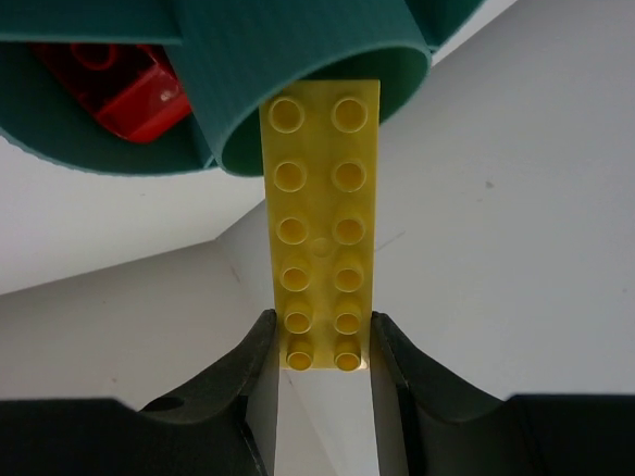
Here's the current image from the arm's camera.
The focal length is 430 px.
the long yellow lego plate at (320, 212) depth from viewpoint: 11.6 cm
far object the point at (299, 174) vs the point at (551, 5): The point at (551, 5)
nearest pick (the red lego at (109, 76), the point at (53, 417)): The point at (53, 417)
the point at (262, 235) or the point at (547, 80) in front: The point at (547, 80)
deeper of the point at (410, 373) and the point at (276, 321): The point at (276, 321)
